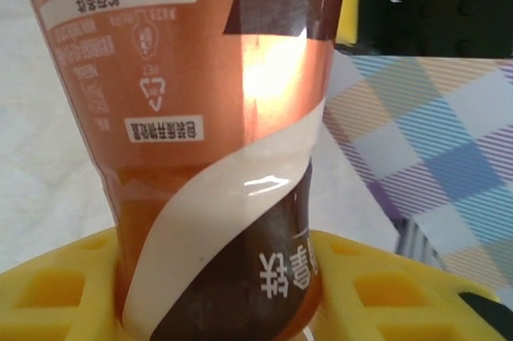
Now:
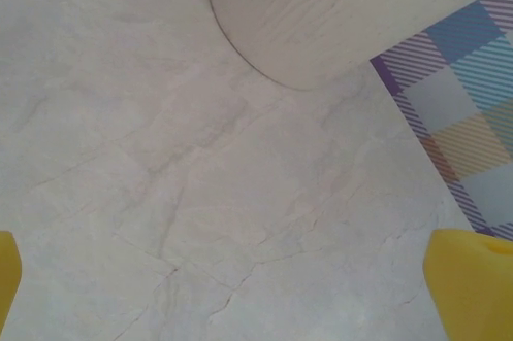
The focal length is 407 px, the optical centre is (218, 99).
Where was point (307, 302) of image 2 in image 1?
hidden
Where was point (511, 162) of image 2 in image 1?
[391, 120]
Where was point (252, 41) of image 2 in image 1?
hidden
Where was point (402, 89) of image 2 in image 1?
hidden
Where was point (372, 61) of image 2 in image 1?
hidden
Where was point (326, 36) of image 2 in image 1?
hidden
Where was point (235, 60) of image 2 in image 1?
hidden
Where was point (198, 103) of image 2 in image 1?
hidden
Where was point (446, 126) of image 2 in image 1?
[336, 93]
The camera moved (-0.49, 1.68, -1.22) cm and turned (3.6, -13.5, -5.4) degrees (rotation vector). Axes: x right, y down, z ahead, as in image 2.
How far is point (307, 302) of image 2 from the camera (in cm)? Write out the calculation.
Same point in image 1: hidden, so can't triangulate
Depth ≈ 37.5 cm
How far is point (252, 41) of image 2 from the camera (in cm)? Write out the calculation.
Same point in image 1: hidden, so can't triangulate
Depth ≈ 46.8 cm
